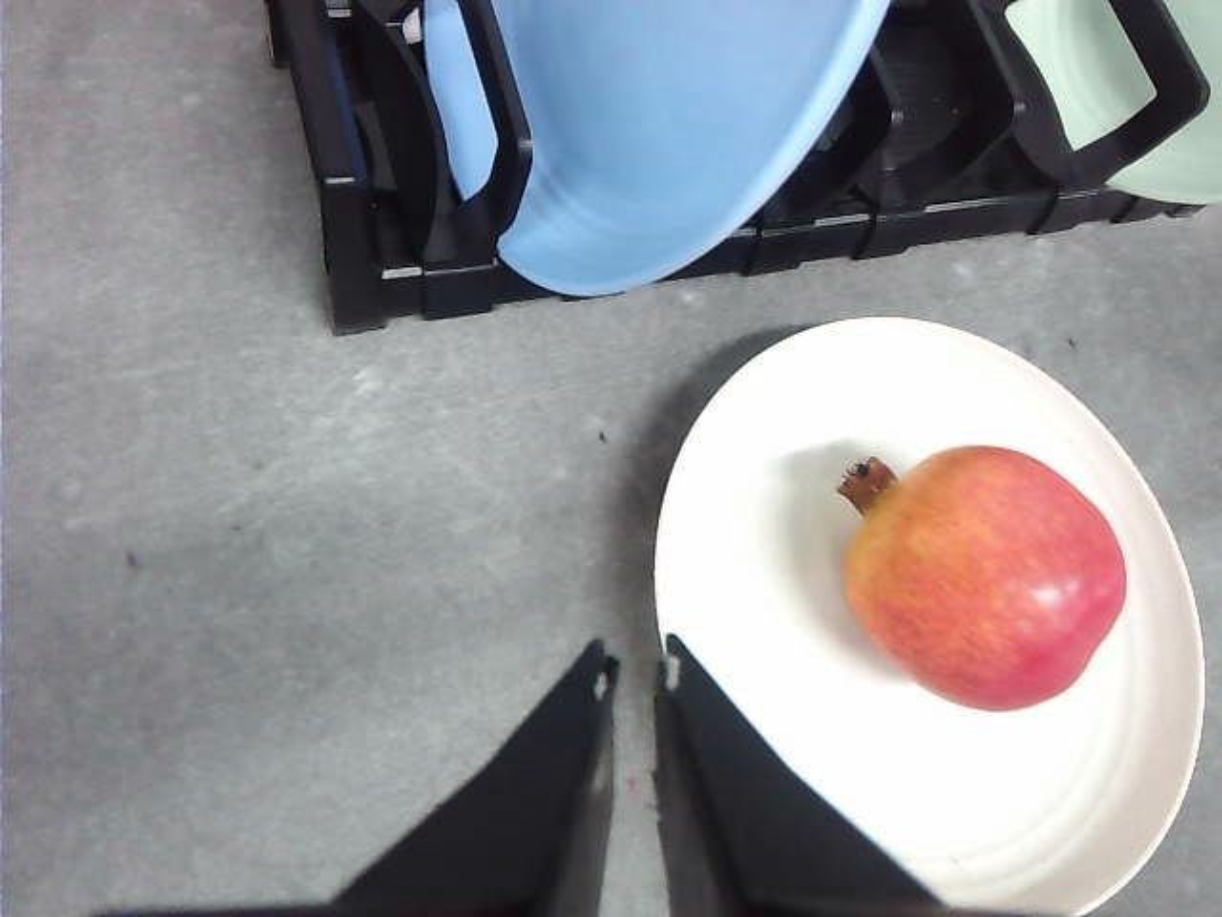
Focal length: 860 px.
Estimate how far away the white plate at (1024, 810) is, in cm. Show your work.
Physical size ≈ 20.5 cm
Edge pixels: (731, 380), (1171, 820)
Size in the image = sqrt((1171 - 731)^2 + (820 - 380)^2) = 622 px
Depth = focal length * physical size / size in the image = 860 * 20.5 / 622 = 28.3 cm
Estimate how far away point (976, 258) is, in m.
0.381
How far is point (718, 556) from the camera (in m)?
0.295
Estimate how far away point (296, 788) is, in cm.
24.3
